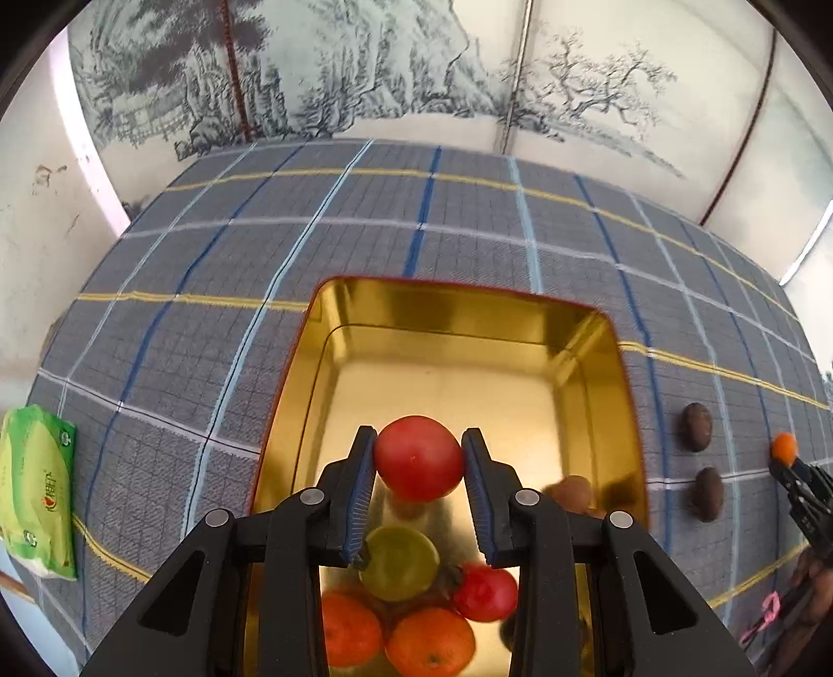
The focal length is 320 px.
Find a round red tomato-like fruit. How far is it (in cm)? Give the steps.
Pixel: (417, 456)
Edge pixels: (384, 482), (452, 435)
Size in the image = √((452 − 384)² + (482 − 435)²) = 83 px
Real size ≈ 2.8 cm
Depth = focal length × real size / size in the image = 320 × 2.8 / 83 = 10.8 cm
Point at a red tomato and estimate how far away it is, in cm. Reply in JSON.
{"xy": [487, 596], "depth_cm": 11.0}
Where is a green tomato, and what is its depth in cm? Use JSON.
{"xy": [403, 565], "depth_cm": 11.3}
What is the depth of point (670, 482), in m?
0.16
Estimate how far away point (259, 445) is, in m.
0.17
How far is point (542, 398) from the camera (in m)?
0.19
